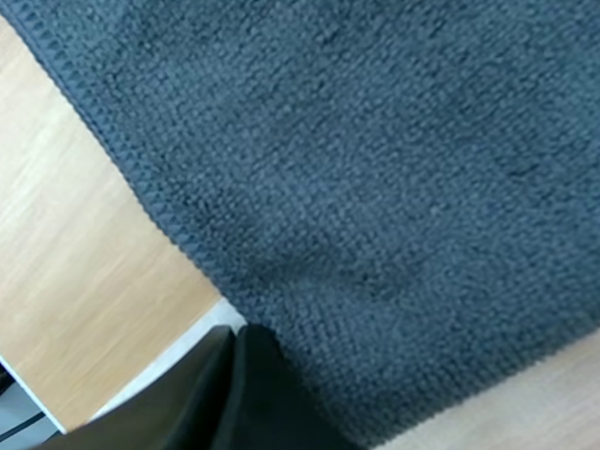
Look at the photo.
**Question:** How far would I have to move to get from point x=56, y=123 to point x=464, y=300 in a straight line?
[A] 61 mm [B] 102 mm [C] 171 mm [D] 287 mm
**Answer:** [B]

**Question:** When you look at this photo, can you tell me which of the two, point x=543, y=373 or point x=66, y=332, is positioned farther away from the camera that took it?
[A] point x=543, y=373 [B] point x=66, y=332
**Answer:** [B]

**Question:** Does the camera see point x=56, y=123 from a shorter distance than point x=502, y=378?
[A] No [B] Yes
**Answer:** [A]

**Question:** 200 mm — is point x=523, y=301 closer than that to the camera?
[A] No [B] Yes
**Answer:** [B]

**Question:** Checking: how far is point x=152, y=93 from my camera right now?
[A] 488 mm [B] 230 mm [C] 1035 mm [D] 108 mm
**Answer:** [D]

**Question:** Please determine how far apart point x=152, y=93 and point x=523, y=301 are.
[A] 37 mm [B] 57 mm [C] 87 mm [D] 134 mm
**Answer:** [C]

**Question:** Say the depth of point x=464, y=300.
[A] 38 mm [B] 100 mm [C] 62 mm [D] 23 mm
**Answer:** [B]

